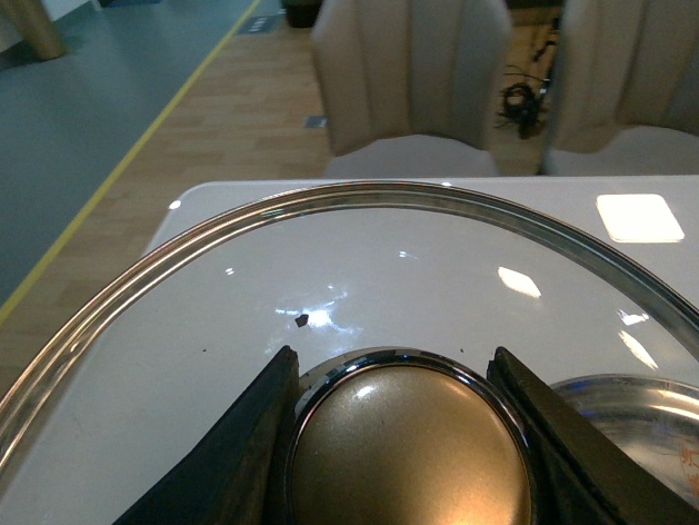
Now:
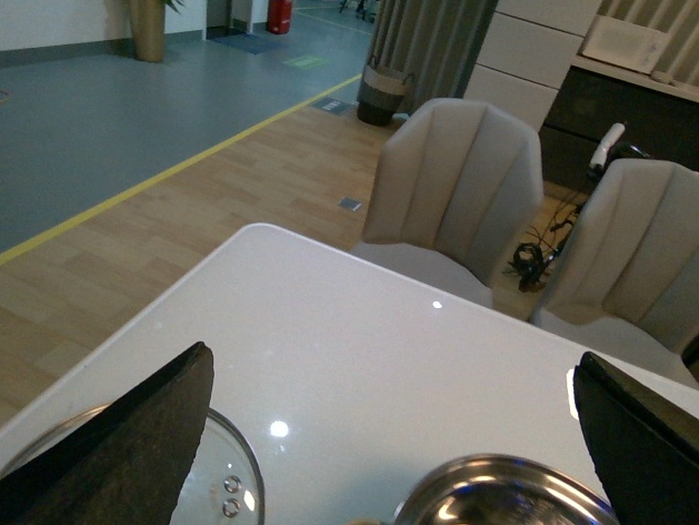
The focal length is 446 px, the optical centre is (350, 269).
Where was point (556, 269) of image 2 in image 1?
[553, 101]
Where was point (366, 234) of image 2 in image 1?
[334, 146]
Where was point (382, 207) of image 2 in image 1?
[339, 110]
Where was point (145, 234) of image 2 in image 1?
[124, 238]
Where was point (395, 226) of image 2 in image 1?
[361, 125]
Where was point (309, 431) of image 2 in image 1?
hidden
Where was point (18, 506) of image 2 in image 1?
on the gripper
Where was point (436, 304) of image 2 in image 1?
hidden
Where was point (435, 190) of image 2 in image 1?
[389, 67]
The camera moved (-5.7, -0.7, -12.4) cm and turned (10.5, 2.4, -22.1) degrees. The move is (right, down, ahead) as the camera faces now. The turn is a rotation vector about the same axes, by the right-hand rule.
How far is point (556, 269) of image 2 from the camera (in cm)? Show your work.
Match in image 1: (553, 101)
Lens distortion: small
Without the rotation = (553, 101) rotated by (-10.5, -2.4, 22.1) degrees = (555, 269)
Parallax in x = 555 - 556 = -1 px, too small to triangulate
Depth by eye: about 130.0 cm
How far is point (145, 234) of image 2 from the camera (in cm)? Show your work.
Match in image 1: (124, 238)
Lens distortion: small
Without the rotation = (124, 238) rotated by (-10.5, -2.4, 22.1) degrees = (117, 231)
Parallax in x = 117 - 145 = -28 px
Pixels from centre = 117 - 350 = -233 px
Depth = (focal length * move right - pixels from centre * move ahead) / parallax = (446 * (-5.7) - (-233) * (-12.4)) / (-28) = (-2542.2 - 2889.2) / (-28) = -5431.4 / (-28) = 194.0 cm
